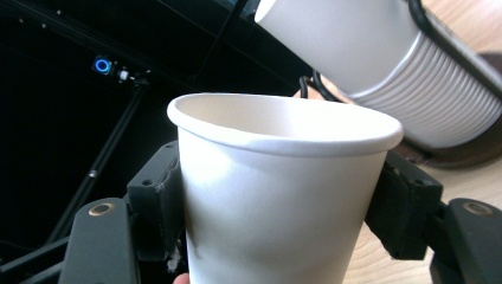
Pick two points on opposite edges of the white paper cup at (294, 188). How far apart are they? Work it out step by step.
Actual span ~ 5.4 cm
Edge pixels: (184, 188), (373, 188)
Span in the image = 373 - 184 = 189 px
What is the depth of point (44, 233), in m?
1.297
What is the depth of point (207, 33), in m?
1.249
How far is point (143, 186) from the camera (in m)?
0.069
